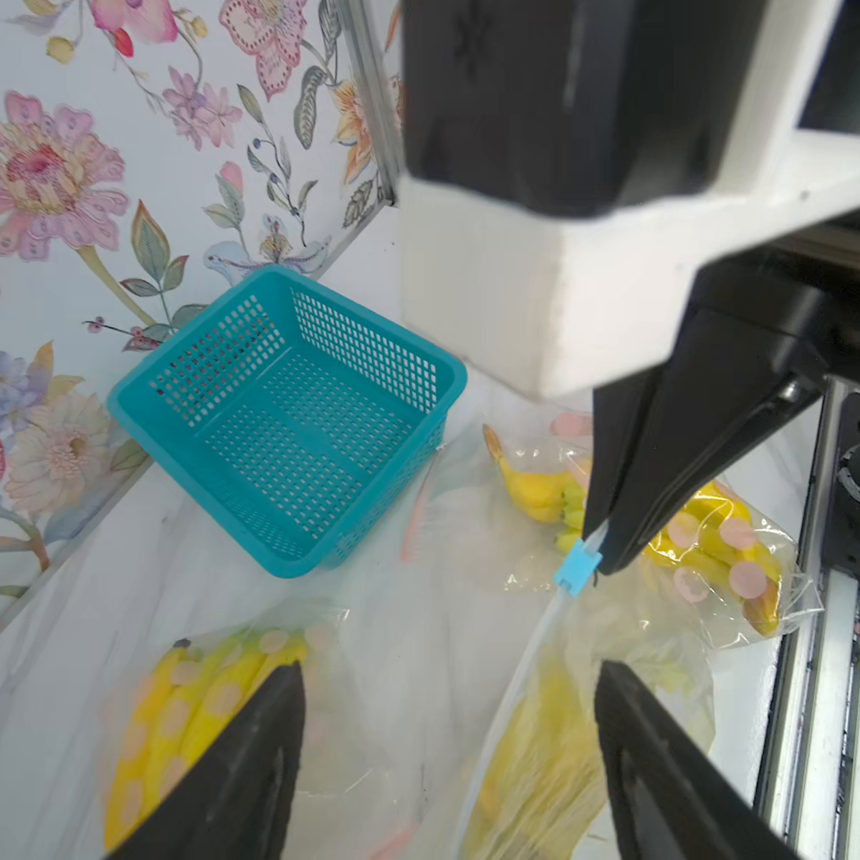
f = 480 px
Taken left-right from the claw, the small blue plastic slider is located 3.6 cm right.
